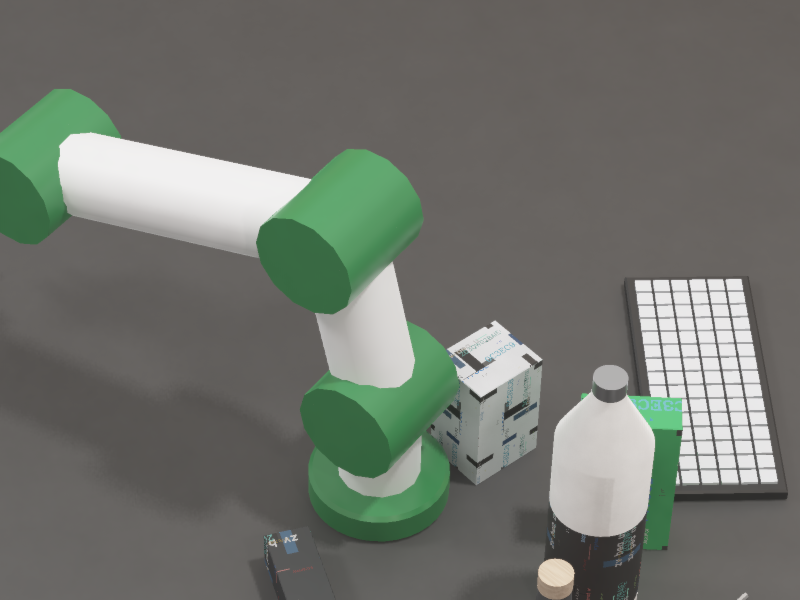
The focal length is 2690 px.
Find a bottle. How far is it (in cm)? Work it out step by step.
Position in the image: (601, 490)
Edge pixels: (551, 479), (649, 487)
Size in the image = sqrt((649 - 551)^2 + (487 - 479)^2) = 98 px
Actual size ≈ 8.5 cm
Depth = focal length * actual size / size in the image = 2690 * 8.5 / 98 = 233.3 cm
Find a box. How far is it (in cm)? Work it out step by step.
Position in the image: (490, 403)
Edge pixels: (480, 482), (492, 322)
Size in the image = sqrt((492 - 480)^2 + (482 - 322)^2) = 160 px
Actual size ≈ 15.7 cm
Depth = focal length * actual size / size in the image = 2690 * 15.7 / 160 = 264.0 cm
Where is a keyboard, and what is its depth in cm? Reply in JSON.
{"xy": [713, 381], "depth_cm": 268.9}
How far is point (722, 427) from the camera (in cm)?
264.4
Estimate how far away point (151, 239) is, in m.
2.850
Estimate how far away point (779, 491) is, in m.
2.590
